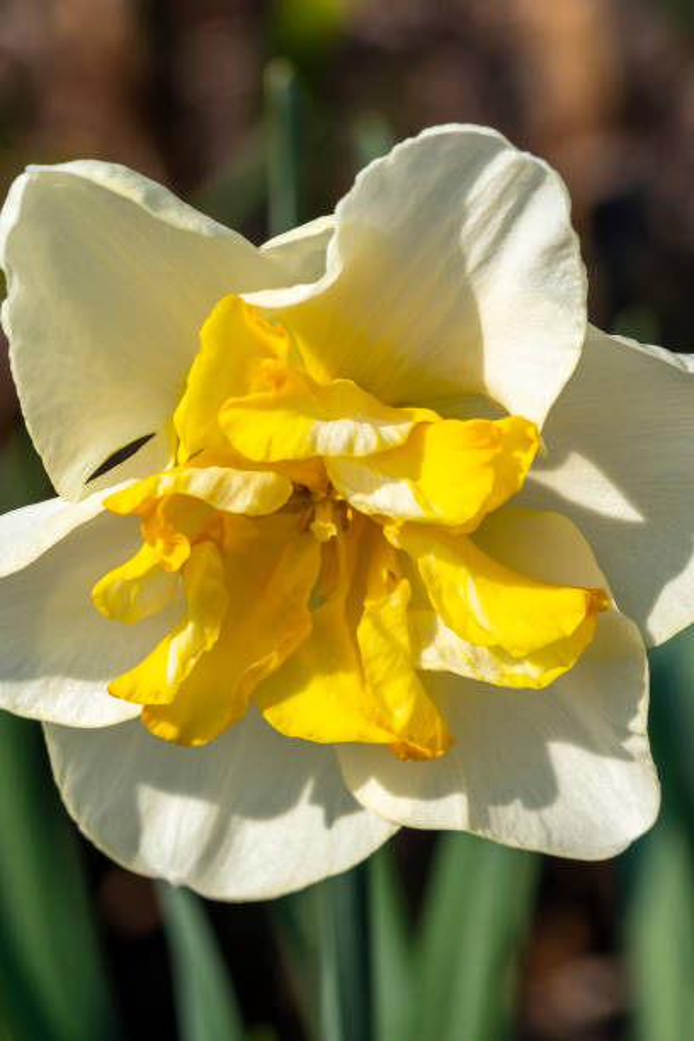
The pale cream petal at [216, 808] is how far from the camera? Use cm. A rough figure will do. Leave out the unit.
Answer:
23
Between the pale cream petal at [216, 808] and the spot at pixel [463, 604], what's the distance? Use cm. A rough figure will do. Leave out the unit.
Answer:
5
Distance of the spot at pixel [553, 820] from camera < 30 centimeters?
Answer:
yes
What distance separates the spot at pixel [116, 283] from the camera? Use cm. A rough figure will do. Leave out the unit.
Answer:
21
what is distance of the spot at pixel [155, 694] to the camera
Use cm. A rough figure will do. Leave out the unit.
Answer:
21
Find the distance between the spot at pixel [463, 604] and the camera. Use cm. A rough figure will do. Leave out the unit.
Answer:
21
